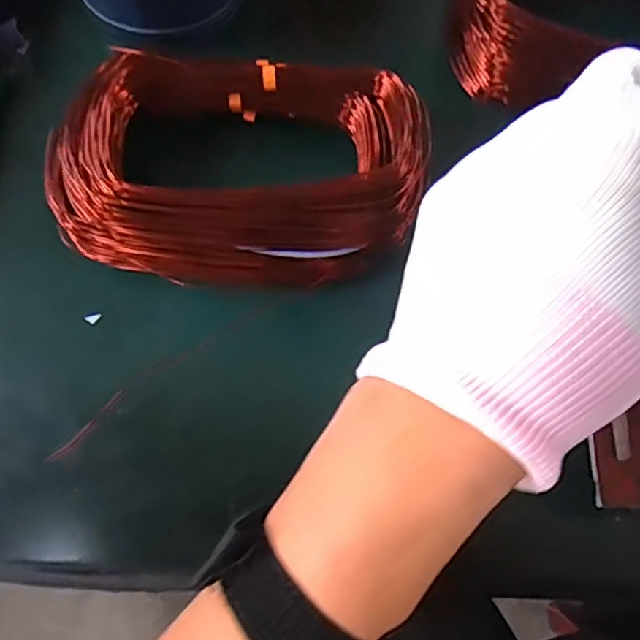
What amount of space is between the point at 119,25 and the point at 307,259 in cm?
18.7

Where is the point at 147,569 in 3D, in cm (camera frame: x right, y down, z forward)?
(-7.6, 10.9, 25.5)

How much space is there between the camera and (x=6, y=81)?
1.111 feet

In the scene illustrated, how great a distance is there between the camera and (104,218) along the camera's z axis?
11.46 inches

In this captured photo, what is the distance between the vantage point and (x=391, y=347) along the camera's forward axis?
0.619 feet

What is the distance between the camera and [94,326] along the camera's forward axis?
0.961ft

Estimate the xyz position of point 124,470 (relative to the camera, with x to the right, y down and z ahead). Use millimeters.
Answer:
(-88, 68, 264)

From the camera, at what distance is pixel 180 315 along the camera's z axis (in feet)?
0.974

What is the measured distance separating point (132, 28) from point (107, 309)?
173 millimetres

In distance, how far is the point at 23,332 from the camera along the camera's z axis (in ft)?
0.948

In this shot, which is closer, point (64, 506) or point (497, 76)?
point (64, 506)

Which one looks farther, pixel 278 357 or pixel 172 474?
pixel 278 357

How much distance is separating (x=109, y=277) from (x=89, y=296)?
0.014 m

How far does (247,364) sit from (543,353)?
6.46 inches

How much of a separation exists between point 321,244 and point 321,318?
0.038 m

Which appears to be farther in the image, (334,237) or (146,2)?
(146,2)

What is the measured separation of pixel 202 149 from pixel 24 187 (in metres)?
0.099

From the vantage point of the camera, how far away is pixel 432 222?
20.2 centimetres

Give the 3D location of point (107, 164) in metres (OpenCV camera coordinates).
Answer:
(-0.106, -0.078, 0.291)

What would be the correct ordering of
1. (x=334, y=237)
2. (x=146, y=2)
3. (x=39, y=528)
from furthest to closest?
(x=146, y=2)
(x=334, y=237)
(x=39, y=528)

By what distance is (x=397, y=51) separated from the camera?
0.443 m

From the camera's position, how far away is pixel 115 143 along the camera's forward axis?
29.6 cm

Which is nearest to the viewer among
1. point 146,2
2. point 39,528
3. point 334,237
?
point 39,528
